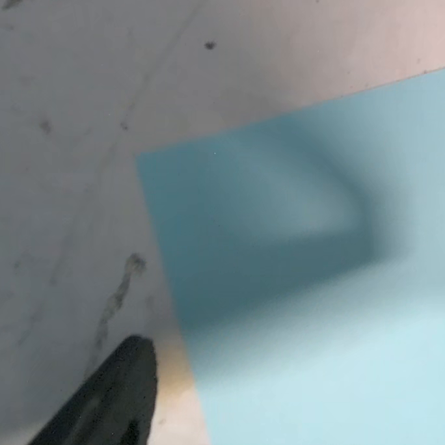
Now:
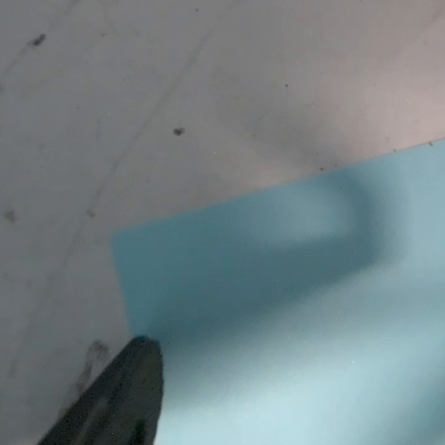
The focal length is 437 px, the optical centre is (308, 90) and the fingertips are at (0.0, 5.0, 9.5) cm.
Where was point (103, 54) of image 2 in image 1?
out of view
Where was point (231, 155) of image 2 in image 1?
[263, 71]
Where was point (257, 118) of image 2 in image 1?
[288, 34]
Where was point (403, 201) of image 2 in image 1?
[430, 123]
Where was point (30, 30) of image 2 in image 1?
out of view
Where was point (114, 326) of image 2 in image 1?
[148, 243]
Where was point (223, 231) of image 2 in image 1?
[254, 150]
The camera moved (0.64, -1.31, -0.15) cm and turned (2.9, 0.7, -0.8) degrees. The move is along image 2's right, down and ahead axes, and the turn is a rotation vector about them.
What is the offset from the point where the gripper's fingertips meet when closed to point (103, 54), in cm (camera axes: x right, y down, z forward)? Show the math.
In image 1: out of view, so can't triangulate
Depth by eye ≈ 9.1 cm
Right of the camera = (x - centre x) · depth / focal length = (103 - 308) · 9.1 / 437 = -4.3 cm
Down from the camera = (y - centre y) · depth / focal length = (54 - 90) · 9.1 / 437 = -0.7 cm
Offset = (right, down, depth) - fingertips = (-4.3, -0.7, 9.1) - (0.0, 5.0, 9.5) = (-4.3, -5.7, -0.4) cm
Between the fingers? no
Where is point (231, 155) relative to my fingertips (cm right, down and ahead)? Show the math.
In image 1: (263, 71)
Lens distortion: small, but non-square pixels can throw off triangulation
Depth by eye ≈ 10.0 cm
Right of the camera = (x - centre x) · depth / focal length = (231 - 308) · 10.0 / 437 = -1.8 cm
Down from the camera = (y - centre y) · depth / focal length = (155 - 90) · 10.0 / 437 = 1.5 cm
Offset = (right, down, depth) - fingertips = (-1.8, 1.5, 10.0) - (0.0, 5.0, 9.5) = (-1.8, -3.5, 0.5) cm
Between the fingers? no
